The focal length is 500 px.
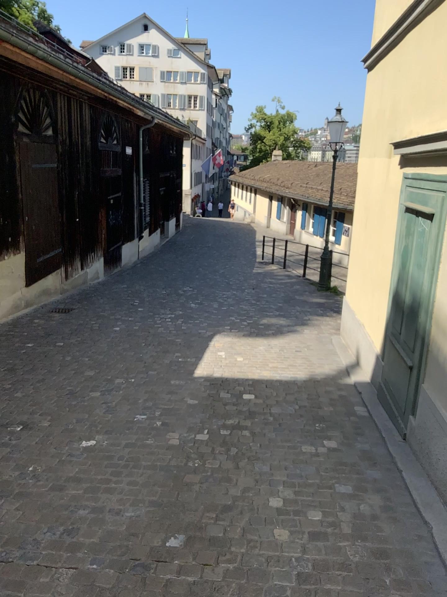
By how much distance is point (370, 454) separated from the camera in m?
3.37

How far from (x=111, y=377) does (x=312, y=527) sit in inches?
114

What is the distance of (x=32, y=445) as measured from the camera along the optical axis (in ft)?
11.5

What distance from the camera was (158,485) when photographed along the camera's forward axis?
295cm

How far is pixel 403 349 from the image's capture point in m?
3.73

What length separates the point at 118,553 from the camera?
2.33m

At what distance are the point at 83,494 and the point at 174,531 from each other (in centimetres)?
65

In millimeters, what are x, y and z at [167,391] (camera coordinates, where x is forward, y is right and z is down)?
(4629, -528, 882)

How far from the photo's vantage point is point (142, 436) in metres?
3.65

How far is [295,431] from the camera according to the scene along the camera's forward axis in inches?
149

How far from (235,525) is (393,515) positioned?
858 mm

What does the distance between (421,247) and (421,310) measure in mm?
462

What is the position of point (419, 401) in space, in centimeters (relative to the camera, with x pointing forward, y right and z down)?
(324, 127, 68)

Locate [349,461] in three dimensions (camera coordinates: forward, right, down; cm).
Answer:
(327, 82, 108)

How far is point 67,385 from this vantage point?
4738 mm

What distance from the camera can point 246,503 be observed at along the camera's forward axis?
276 cm

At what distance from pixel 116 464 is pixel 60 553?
890mm
